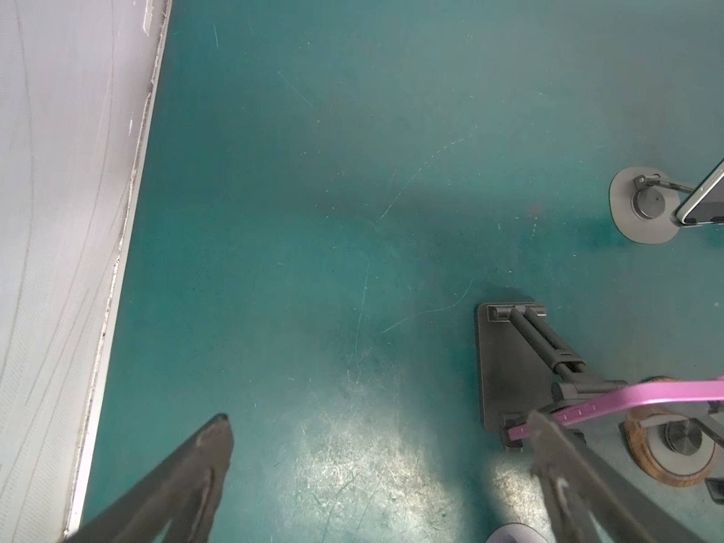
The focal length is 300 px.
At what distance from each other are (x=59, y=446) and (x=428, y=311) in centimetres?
35.6

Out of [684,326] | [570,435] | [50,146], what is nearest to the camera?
[570,435]

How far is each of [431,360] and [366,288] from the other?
0.093 meters

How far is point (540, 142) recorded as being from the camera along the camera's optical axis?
324mm

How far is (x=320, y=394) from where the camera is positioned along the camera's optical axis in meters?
0.297

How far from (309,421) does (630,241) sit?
14.85 inches

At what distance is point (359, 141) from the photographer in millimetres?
324

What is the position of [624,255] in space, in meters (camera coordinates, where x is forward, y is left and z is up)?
(0.311, -0.284, 0.016)

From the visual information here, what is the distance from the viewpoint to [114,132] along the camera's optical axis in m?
0.333

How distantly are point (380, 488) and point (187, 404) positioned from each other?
193mm

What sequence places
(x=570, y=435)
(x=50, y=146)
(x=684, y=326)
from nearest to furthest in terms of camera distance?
(x=570, y=435), (x=50, y=146), (x=684, y=326)

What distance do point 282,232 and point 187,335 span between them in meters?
0.128

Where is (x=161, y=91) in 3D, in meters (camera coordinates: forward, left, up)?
(0.331, 0.211, 0.179)

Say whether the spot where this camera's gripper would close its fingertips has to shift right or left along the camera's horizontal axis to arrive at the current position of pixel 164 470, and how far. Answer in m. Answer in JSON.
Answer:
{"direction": "left", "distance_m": 0.051}

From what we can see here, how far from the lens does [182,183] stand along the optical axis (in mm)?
320

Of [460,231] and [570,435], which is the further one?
[460,231]

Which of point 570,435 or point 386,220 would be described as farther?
point 386,220

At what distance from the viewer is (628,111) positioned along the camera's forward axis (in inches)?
12.94

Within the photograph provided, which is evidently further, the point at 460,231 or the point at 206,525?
the point at 460,231

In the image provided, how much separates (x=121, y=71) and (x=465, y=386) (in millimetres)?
470

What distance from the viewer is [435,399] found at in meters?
0.296

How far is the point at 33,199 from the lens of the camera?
10.31 inches

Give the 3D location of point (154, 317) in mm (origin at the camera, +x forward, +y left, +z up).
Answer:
(306, 197, -41)

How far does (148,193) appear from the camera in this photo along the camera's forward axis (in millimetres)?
319

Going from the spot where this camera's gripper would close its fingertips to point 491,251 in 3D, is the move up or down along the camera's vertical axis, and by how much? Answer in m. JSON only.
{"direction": "up", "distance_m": 0.068}

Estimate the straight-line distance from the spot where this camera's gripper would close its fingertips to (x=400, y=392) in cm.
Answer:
21.3

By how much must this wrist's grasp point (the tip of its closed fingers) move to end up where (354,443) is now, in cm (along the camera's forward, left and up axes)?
(19.7, 1.1, -10.2)
